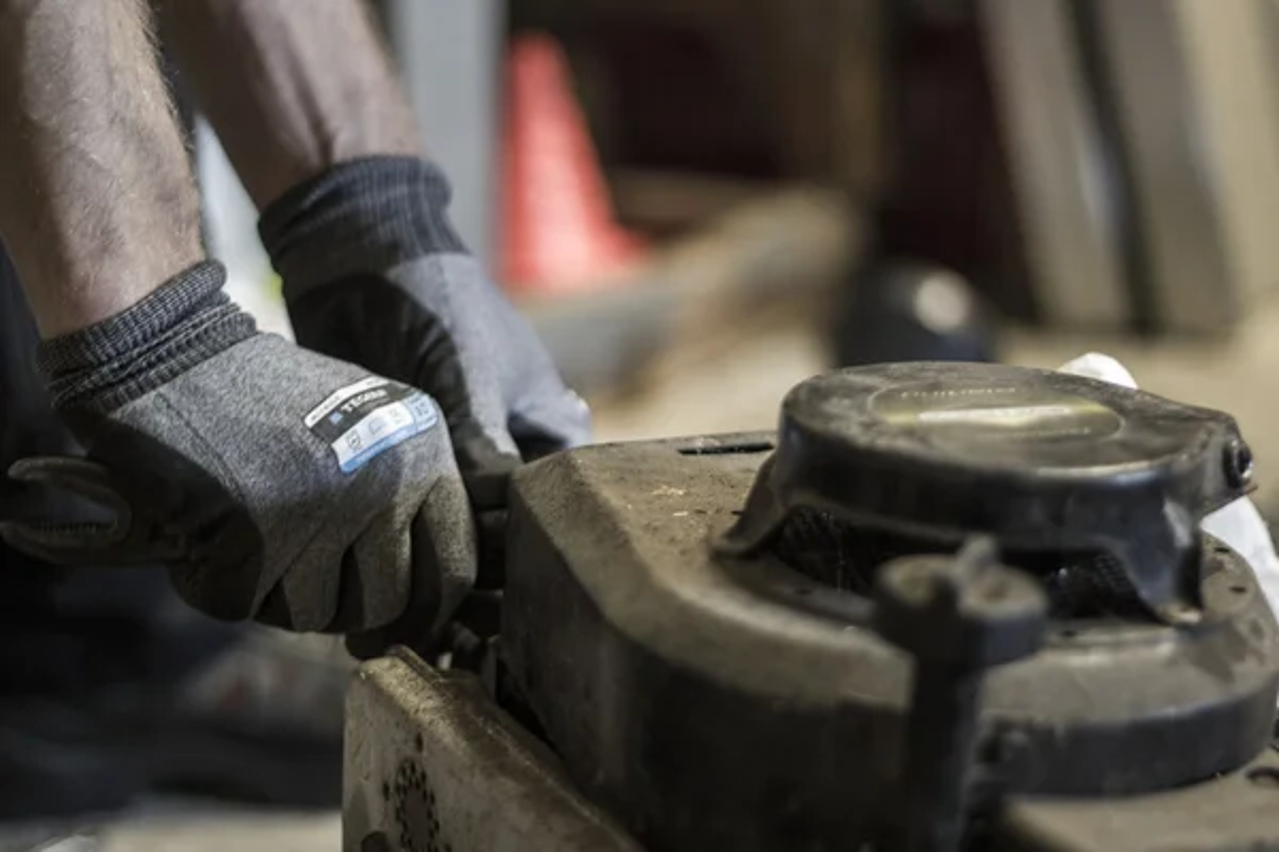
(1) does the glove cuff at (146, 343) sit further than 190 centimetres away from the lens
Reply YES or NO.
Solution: NO
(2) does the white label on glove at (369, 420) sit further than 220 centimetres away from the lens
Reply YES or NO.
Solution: NO
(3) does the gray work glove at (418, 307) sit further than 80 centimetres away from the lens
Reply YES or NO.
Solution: YES
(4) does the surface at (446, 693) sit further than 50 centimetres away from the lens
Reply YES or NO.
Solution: YES
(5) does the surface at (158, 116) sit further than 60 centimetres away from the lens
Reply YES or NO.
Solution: YES
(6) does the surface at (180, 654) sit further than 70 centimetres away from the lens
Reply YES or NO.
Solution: YES
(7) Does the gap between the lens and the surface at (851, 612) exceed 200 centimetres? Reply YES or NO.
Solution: NO
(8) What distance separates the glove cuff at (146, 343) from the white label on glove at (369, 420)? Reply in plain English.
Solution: My estimate is 9.9 centimetres.
